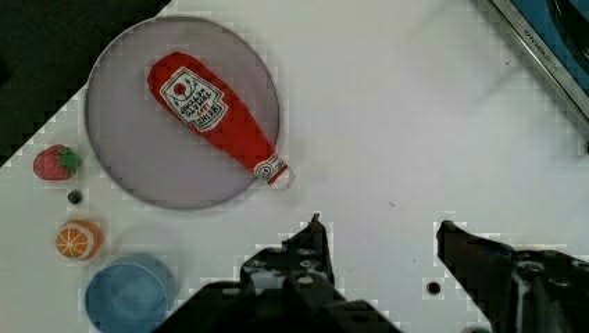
the white table at (388, 125) camera range	0.54 metres
the ketchup at (214, 120) camera range	0.48 metres
the plate at (131, 172) camera range	0.53 metres
